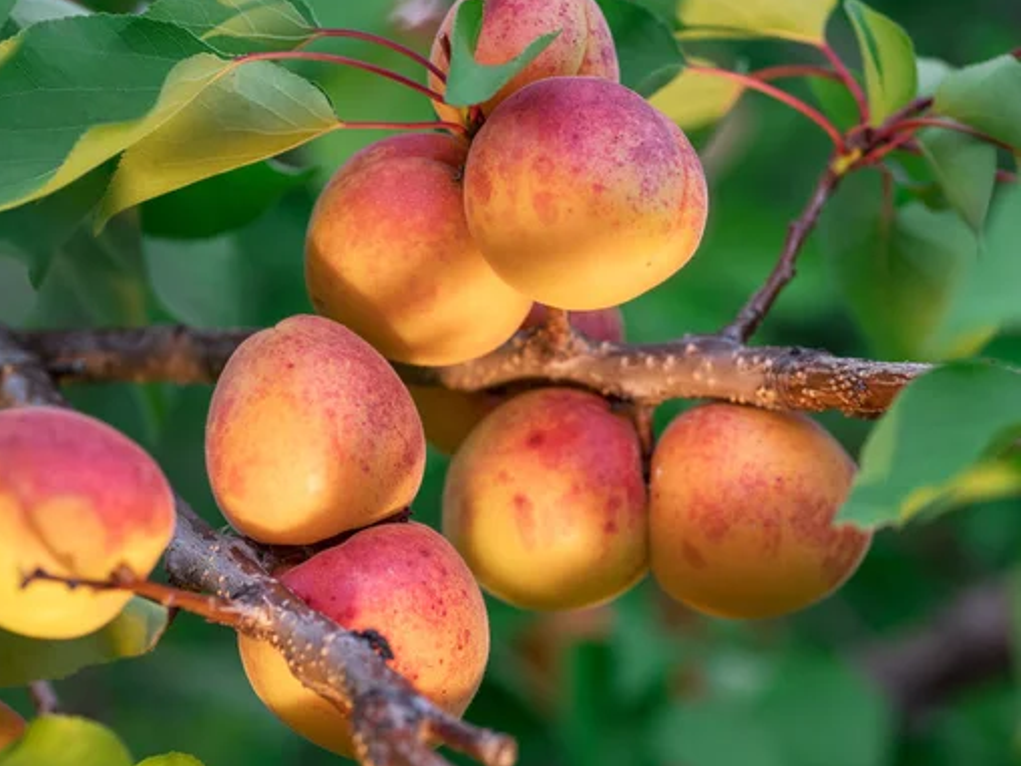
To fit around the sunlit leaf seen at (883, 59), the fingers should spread 13 mm.
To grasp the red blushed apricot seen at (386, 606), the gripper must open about 46 mm.
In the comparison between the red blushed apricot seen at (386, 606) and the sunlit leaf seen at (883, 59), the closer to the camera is the red blushed apricot.
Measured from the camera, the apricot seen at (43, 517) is 377 mm away.
